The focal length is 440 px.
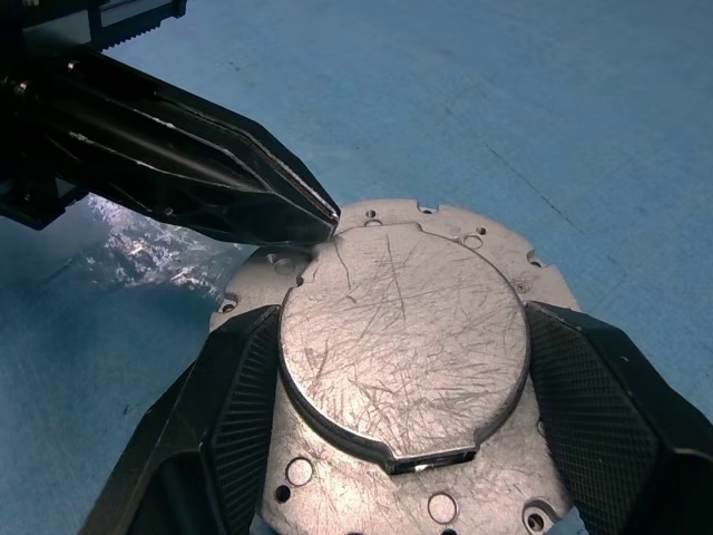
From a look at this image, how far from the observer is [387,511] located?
79mm

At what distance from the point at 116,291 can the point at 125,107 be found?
0.090 m

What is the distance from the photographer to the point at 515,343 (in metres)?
0.093

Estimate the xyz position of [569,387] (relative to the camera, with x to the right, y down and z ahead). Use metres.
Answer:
(0.040, 0.022, 0.079)

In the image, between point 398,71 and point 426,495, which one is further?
point 398,71

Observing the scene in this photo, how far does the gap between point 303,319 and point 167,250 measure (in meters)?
0.104

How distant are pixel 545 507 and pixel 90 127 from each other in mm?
122

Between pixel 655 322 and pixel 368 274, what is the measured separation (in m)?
0.124

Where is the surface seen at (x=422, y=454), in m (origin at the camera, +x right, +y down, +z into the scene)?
(0.013, 0.035, 0.081)

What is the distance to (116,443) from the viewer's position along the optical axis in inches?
5.31

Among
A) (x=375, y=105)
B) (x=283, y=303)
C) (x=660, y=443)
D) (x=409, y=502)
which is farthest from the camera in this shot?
(x=375, y=105)

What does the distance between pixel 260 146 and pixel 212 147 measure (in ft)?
0.039

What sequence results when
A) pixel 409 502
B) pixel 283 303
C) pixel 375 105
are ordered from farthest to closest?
1. pixel 375 105
2. pixel 283 303
3. pixel 409 502

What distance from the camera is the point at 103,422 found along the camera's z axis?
13.8 centimetres

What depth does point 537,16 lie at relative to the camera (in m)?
0.293

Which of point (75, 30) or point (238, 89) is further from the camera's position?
point (238, 89)

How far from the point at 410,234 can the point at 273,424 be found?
2.20 inches

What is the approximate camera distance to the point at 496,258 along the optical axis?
0.112 meters

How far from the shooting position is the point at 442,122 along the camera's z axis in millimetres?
233

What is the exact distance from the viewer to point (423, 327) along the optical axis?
97mm

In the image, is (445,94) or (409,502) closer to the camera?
(409,502)

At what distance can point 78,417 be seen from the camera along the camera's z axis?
0.459 feet

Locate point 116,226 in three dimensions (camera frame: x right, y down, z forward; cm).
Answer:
(-10.0, -1.8, 18.7)
